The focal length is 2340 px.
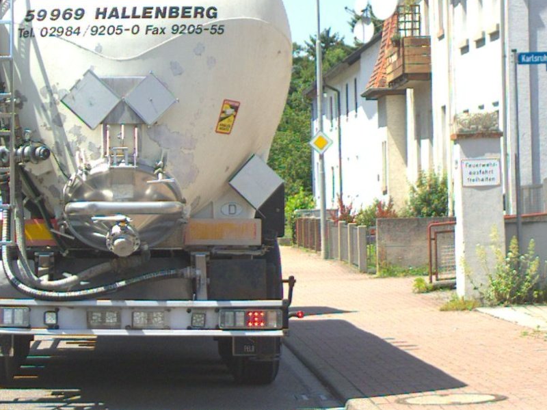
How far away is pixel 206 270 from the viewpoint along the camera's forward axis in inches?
647

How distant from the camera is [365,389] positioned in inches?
707

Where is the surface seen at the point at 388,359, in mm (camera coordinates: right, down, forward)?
(1039, 1380, 21209)

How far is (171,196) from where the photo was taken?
16.2 m

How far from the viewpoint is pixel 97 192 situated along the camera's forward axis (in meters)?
16.2

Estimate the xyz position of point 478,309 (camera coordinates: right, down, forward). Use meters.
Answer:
(2.54, 1.29, 29.27)

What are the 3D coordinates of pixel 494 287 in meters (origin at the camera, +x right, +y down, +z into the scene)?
(2.78, 1.03, 29.68)

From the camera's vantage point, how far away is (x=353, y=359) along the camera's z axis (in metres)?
21.2

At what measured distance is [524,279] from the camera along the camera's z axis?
29.5m

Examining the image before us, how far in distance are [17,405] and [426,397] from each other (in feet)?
9.72

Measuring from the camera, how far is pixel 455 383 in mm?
18041

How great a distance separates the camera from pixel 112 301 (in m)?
16.1

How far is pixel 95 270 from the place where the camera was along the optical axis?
55.3ft
